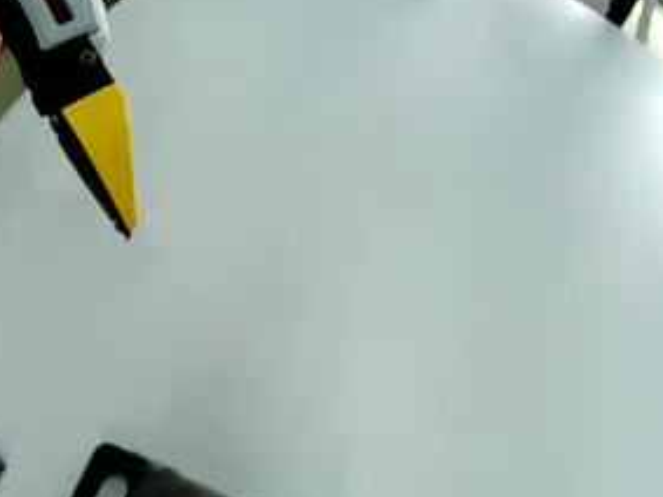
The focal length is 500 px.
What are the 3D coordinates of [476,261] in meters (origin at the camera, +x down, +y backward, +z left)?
(0.004, -0.267, -0.079)

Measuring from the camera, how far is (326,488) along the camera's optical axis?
190mm

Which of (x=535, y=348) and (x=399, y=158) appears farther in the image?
(x=399, y=158)

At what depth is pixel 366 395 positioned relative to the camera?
0.704 feet

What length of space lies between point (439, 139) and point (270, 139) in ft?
0.349

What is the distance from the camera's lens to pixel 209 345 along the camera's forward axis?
21.1cm

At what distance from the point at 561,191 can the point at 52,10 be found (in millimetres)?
304

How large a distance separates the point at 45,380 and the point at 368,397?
0.146m

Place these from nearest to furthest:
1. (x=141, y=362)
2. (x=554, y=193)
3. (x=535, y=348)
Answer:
(x=141, y=362) → (x=535, y=348) → (x=554, y=193)

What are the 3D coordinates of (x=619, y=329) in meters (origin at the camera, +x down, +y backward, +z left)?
(0.035, -0.272, -0.181)

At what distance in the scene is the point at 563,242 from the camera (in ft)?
0.962

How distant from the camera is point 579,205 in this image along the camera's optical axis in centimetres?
31.6

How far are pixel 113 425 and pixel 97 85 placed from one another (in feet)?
0.448

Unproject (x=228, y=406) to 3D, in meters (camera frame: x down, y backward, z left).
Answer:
(0.066, -0.199, 0.043)

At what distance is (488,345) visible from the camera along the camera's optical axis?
24.2cm

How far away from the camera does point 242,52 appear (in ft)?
1.055

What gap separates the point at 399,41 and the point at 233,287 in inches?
9.82

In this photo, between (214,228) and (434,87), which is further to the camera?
(434,87)

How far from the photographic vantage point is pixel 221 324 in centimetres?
21.8

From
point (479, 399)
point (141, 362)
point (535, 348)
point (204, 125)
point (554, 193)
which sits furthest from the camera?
point (554, 193)

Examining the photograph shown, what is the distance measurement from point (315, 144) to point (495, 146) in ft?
0.409

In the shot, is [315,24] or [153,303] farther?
[315,24]

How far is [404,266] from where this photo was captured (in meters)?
0.254
